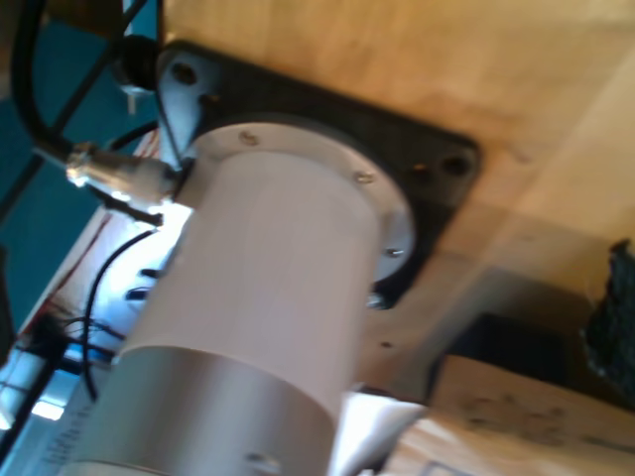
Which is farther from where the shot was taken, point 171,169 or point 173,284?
point 171,169

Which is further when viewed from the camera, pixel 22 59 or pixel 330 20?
pixel 22 59

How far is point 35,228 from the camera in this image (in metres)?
1.188

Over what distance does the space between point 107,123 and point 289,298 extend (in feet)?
3.946

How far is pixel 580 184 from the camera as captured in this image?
26.6 centimetres

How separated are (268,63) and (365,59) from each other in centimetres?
4.3

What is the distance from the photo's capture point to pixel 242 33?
252mm

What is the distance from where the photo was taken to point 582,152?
253 millimetres

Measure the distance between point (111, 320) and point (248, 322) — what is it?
2374 millimetres

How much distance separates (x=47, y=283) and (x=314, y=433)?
103.3cm

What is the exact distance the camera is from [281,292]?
8.93 inches

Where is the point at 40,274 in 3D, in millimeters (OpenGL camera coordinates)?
(-514, -60, -1138)

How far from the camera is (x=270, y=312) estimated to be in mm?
221

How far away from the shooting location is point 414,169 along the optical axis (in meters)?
0.279

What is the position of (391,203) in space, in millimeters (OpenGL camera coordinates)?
(36, 18, -282)

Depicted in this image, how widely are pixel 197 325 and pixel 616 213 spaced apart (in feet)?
0.627

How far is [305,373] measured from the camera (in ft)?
0.718

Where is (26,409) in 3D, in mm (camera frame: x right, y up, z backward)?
(-1163, -673, -2454)

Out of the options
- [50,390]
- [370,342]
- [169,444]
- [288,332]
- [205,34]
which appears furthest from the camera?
[50,390]

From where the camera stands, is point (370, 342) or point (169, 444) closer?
point (169, 444)

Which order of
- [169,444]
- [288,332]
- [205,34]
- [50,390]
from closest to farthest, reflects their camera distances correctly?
[169,444] → [288,332] → [205,34] → [50,390]

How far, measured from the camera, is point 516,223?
11.56 inches

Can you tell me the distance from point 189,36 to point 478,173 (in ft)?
0.460
